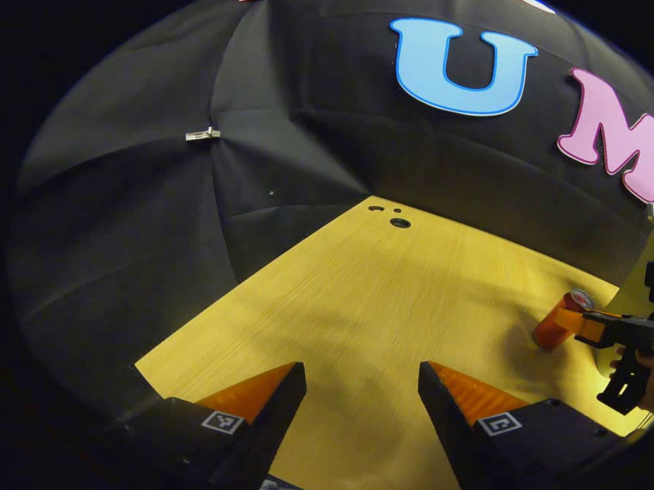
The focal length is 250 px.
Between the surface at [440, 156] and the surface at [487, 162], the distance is 120 mm.
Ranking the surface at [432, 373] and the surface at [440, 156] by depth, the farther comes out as the surface at [440, 156].
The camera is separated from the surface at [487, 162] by 457 mm.
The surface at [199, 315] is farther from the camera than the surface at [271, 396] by 216 mm.
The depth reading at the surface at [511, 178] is 440 mm.
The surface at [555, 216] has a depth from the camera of 406 mm.
